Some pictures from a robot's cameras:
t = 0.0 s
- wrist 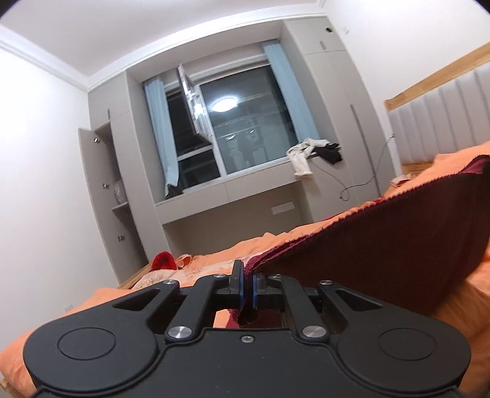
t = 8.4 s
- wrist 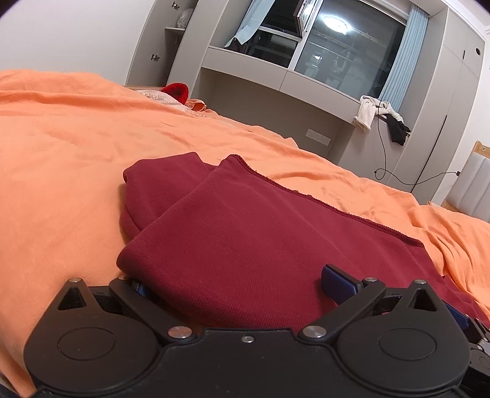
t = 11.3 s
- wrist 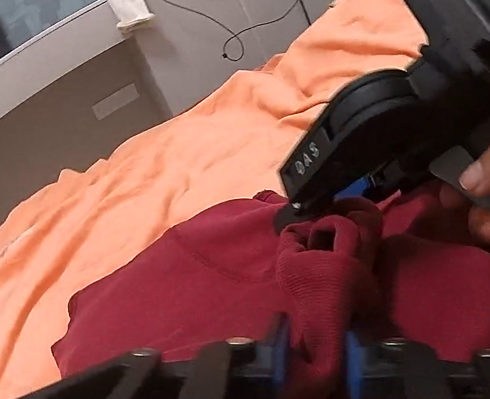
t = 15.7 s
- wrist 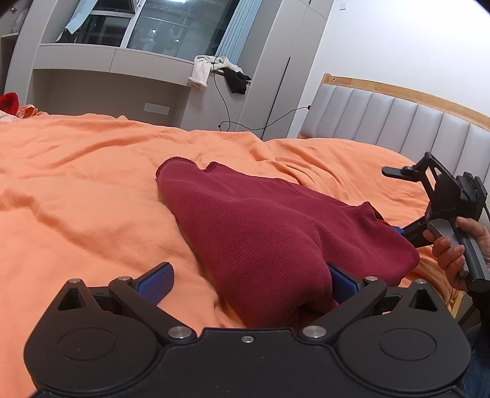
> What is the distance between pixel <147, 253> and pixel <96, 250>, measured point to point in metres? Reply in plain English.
The segment joining pixel <147, 253> and pixel <96, 250> has a length of 0.04 m.
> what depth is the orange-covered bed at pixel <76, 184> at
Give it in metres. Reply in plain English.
Looking through the camera, the orange-covered bed at pixel <76, 184> is about 0.20 m away.
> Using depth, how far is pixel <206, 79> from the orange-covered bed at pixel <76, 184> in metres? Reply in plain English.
Going straight from pixel <206, 79> to the orange-covered bed at pixel <76, 184> covers 1.52 m.
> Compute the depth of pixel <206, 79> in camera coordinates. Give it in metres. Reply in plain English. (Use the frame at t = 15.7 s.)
The image puts pixel <206, 79> at a depth of 1.41 m.
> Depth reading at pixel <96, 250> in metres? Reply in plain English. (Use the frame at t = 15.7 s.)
The estimated depth of pixel <96, 250> from the camera is 0.13 m.
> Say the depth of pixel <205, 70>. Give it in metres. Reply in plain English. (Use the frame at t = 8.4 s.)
Pixel <205, 70> sits 1.64 m from the camera.
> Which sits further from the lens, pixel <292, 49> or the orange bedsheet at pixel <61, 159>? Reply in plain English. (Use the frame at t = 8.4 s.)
Given the orange bedsheet at pixel <61, 159> and pixel <292, 49>, the farther one from the lens is pixel <292, 49>.
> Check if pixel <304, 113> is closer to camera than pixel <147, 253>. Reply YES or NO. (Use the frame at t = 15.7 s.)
NO
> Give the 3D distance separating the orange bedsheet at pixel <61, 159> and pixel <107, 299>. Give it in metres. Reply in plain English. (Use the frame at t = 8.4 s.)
From the orange bedsheet at pixel <61, 159> to pixel <107, 299> it is 0.16 m.
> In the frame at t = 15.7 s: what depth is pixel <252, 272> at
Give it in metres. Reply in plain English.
The camera sees pixel <252, 272> at a depth of 0.12 m.
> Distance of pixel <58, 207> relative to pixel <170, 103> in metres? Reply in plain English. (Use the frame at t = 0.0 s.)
The direct distance between pixel <170, 103> and pixel <58, 207> works out to 1.80 m.
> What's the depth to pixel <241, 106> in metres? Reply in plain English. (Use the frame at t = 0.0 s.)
The range from the camera to pixel <241, 106> is 2.66 m.
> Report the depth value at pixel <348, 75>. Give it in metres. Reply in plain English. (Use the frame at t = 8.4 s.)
The image puts pixel <348, 75> at a depth of 2.01 m.
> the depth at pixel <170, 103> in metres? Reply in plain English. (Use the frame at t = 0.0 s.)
Along the camera's viewing axis, pixel <170, 103> is 2.46 m out.
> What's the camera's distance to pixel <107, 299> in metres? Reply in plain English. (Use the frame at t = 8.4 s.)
The range from the camera to pixel <107, 299> is 0.08 m.
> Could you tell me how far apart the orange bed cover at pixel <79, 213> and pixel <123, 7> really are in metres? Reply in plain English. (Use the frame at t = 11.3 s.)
Going straight from the orange bed cover at pixel <79, 213> to pixel <123, 7> covers 1.22 m.
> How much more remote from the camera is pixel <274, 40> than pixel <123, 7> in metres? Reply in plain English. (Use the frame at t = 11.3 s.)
With pixel <123, 7> set to zero depth, pixel <274, 40> sits at 0.29 m.
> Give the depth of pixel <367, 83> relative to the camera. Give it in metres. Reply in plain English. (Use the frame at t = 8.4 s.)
The camera sees pixel <367, 83> at a depth of 2.01 m.
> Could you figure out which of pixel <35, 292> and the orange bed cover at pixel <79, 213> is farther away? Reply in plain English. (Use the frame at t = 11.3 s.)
Between pixel <35, 292> and the orange bed cover at pixel <79, 213>, the one lying at greater depth is the orange bed cover at pixel <79, 213>.
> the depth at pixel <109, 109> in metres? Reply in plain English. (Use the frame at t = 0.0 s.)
The z-distance from the camera to pixel <109, 109> is 1.88 m.
